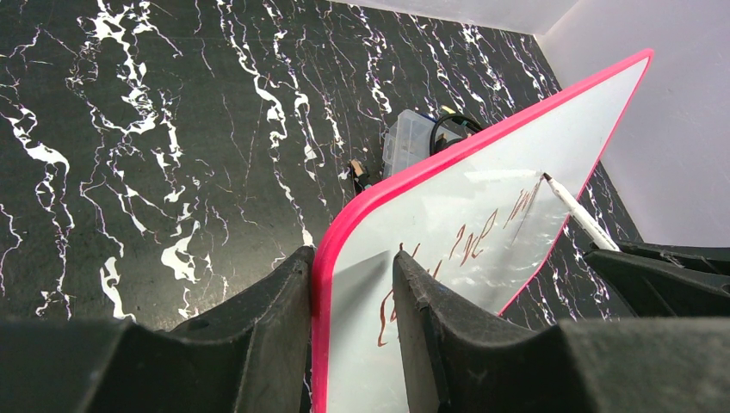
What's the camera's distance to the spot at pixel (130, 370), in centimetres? Looks like 3.5 cm.
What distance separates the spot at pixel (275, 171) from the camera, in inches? 16.1 in.
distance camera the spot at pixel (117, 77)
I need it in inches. Around 14.3 in.
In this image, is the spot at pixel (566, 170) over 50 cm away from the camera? No
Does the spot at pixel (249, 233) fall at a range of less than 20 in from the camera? Yes
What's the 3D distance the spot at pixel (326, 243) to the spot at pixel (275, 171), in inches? 11.9 in or so.
